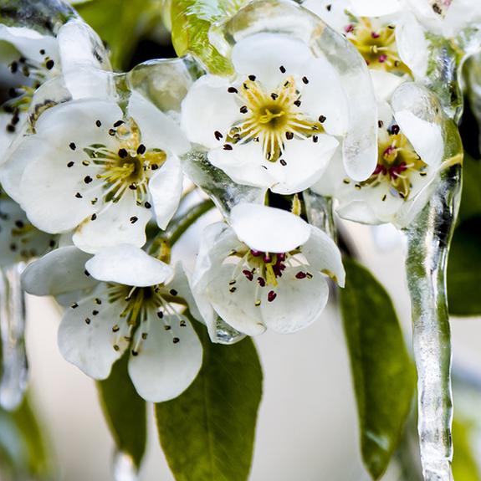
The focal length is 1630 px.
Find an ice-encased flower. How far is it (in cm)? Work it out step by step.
Location: (97, 171)
Edge pixels: (3, 185), (186, 147)
Size in pixels = sqrt((186 - 3)**2 + (185 - 147)**2) = 187 px
Actual size ~ 2.9 cm
Depth = focal length * actual size / size in pixels = 1630 * 2.9 / 187 = 25.3 cm
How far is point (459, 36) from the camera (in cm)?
24.9
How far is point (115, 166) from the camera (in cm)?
25.7
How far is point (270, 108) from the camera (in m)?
0.243
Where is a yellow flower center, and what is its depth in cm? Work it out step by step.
Location: (273, 117)
Edge pixels: (240, 112), (321, 124)
Size in pixels = sqrt((321 - 240)**2 + (124 - 112)**2) = 82 px
Actual size ~ 1.2 cm
Depth = focal length * actual size / size in pixels = 1630 * 1.2 / 82 = 23.9 cm
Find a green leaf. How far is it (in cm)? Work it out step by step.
Location: (376, 366)
Edge pixels: (362, 265), (386, 470)
Size in pixels = sqrt((386 - 362)**2 + (470 - 265)**2) = 206 px
Actual size ~ 3.7 cm
Depth = focal length * actual size / size in pixels = 1630 * 3.7 / 206 = 29.3 cm
